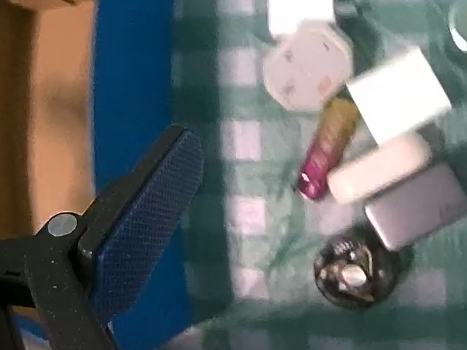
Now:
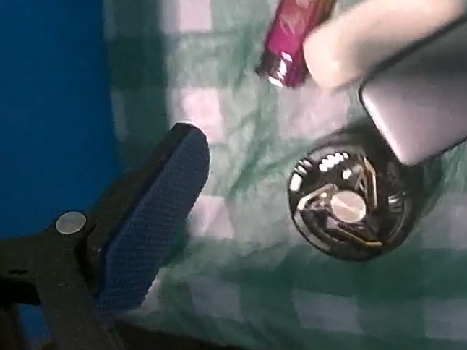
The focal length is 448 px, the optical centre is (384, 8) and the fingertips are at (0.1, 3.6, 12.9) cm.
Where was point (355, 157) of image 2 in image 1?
[358, 244]
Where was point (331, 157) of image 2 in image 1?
[342, 244]
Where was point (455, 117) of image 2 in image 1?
[420, 222]
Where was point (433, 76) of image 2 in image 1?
[408, 198]
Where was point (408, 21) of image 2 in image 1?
[393, 166]
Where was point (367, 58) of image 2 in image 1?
[367, 186]
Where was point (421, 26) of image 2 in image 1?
[401, 169]
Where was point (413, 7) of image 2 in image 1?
[396, 158]
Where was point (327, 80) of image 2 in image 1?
[341, 197]
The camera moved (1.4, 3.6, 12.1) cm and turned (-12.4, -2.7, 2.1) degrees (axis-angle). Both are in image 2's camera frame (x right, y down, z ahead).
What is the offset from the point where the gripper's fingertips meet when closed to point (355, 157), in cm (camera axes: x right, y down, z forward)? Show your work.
Match in image 1: (358, 244)
Lens distortion: large, but it has little effect on this depth
Without the rotation = (358, 244) rotated by (12.4, 2.7, -2.1) degrees = (387, 131)
Disparity in x = 387 - 355 = 32 px
Pixels from centre = 387 - 384 = 3 px
Depth = (focal length · move right - pixels from centre · move ahead) / disparity = (448 · 1.4 - 3 · 12.1) / 32 = (627.2 - 36.3) / 32 = 590.9 / 32 = 18.5 cm
Right of the camera ≈ -1.3 cm
Down from the camera ≈ 6.4 cm
Offset = (right, down, depth) - fingertips = (-1.3, 6.4, 18.5) - (0.1, 3.6, 12.9) = (-1.4, 2.8, 5.6) cm
Is that point where the fingertips would close? no
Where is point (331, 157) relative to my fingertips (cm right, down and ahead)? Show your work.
Match in image 1: (342, 244)
Lens distortion: large, but it has little effect on this depth
Without the rotation = (342, 244) rotated by (12.4, 2.7, -2.1) degrees = (372, 132)
Disparity in x = 372 - 331 = 41 px
Pixels from centre = 372 - 384 = -12 px
Depth = (focal length · move right - pixels from centre · move ahead) / disparity = (448 · 1.4 - (-12) · 12.1) / 41 = (627.2 - (-145.2)) / 41 = 772.4 / 41 = 18.8 cm
Right of the camera ≈ -2.3 cm
Down from the camera ≈ 6.5 cm
Offset = (right, down, depth) - fingertips = (-2.3, 6.5, 18.8) - (0.1, 3.6, 12.9) = (-2.4, 2.9, 5.9) cm
Is that point where the fingertips would close? no
